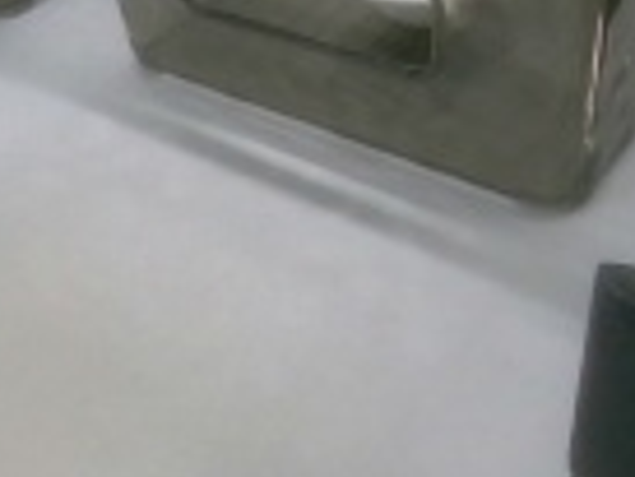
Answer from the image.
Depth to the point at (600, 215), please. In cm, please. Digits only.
25.8
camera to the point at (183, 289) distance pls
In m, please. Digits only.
0.254
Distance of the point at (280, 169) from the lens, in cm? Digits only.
28.2
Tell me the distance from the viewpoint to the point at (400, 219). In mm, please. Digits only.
263
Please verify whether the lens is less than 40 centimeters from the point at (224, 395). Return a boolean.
true
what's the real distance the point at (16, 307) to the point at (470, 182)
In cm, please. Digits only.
12.1
